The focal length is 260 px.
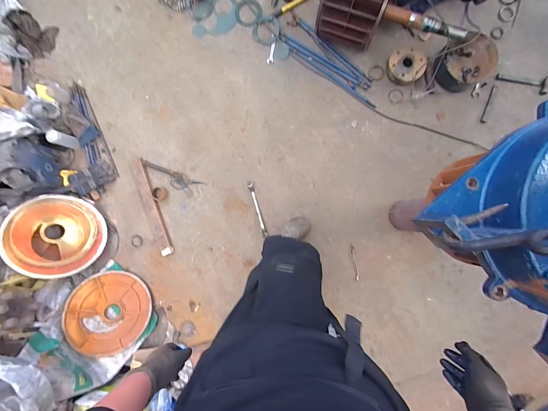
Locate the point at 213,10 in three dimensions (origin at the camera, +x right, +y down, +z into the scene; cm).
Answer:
(-34.4, -110.6, 146.7)

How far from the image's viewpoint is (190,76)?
1.454 meters

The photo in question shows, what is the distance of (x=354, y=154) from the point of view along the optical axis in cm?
137.0

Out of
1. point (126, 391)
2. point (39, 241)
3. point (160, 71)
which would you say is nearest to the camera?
point (126, 391)

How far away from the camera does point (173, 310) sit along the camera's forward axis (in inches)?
55.17

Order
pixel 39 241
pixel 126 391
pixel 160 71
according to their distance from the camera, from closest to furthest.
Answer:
pixel 126 391 < pixel 39 241 < pixel 160 71

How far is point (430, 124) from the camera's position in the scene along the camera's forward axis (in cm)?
134.5

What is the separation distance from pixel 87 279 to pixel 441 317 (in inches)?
71.88

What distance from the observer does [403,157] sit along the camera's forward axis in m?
1.343

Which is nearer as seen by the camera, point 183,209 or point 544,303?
point 544,303

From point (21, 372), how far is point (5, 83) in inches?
62.12

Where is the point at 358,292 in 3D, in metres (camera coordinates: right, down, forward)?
(0.438, 0.453, 1.342)

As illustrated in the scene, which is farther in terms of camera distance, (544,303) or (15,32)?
(15,32)

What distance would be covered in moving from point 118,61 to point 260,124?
91.2 centimetres

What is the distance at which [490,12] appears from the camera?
4.517 ft

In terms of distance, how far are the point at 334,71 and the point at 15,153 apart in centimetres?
158.8

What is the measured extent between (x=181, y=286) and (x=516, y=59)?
2077 mm

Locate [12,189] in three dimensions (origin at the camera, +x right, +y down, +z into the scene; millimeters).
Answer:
(-1198, -74, 1188)

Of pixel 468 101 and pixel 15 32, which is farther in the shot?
pixel 15 32

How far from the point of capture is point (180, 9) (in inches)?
57.81

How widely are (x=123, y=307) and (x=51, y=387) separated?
1.266ft

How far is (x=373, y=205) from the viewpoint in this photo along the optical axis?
1.364 metres

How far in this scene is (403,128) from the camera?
4.404 ft
